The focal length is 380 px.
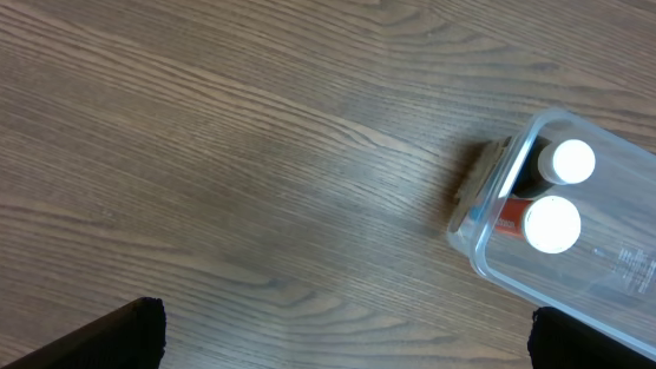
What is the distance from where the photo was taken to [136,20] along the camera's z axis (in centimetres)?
35.6

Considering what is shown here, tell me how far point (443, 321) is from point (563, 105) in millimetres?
240

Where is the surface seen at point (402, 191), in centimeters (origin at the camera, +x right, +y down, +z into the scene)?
(7.1, 0.7, 35.8)

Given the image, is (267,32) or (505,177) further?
(267,32)

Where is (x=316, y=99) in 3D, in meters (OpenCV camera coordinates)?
(-0.010, -0.079, 0.358)

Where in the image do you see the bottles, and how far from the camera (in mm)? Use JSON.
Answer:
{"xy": [552, 224], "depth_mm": 233}

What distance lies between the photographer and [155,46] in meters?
0.356

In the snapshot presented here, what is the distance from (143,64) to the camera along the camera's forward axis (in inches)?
13.99

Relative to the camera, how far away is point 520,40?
36.1cm

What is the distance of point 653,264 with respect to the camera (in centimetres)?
36.2

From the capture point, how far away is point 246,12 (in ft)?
1.172

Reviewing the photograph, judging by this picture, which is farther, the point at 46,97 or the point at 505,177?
the point at 46,97

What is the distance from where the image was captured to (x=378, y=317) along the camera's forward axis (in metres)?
0.357

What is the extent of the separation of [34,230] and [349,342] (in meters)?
0.303

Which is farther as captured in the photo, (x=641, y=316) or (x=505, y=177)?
(x=641, y=316)

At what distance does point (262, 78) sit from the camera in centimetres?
35.7

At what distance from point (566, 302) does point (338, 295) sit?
0.224 meters

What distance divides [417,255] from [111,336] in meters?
0.311
